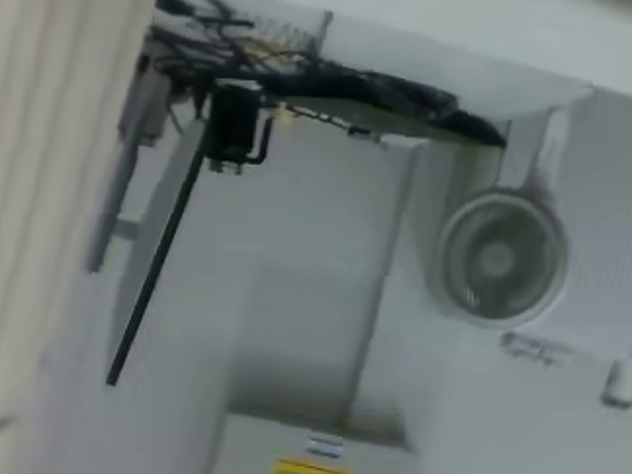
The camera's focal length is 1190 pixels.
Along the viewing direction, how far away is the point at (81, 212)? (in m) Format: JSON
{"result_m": 0.706}
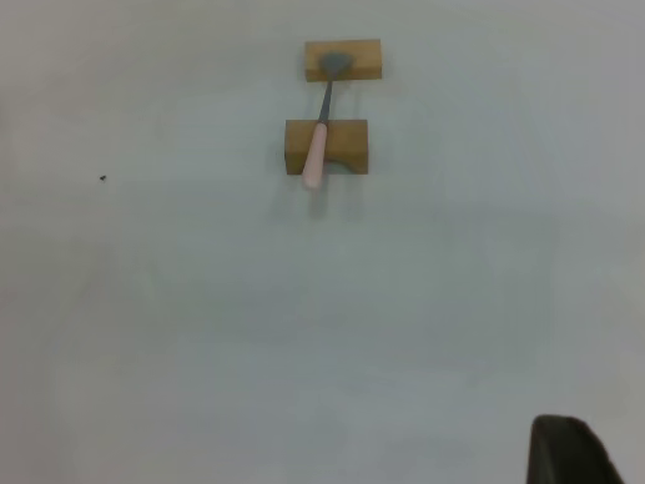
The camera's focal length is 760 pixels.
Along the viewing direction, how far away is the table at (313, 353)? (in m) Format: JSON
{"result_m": 0.499}
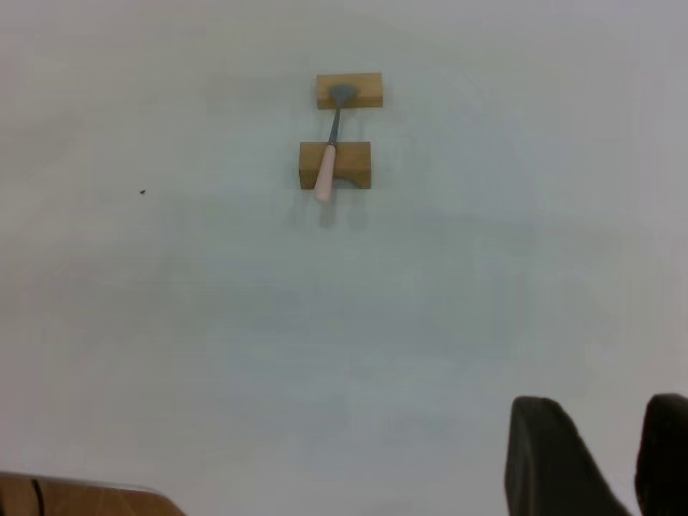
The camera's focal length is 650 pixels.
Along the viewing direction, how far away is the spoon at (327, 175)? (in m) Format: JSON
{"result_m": 0.533}
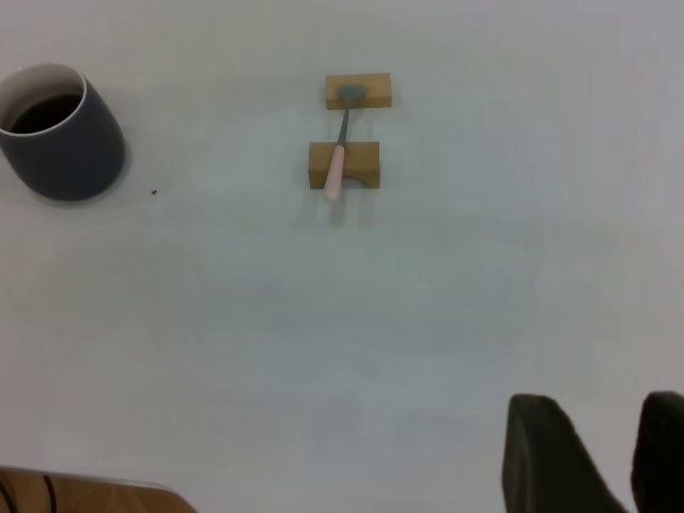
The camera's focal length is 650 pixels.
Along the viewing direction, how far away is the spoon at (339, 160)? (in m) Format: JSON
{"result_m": 0.541}
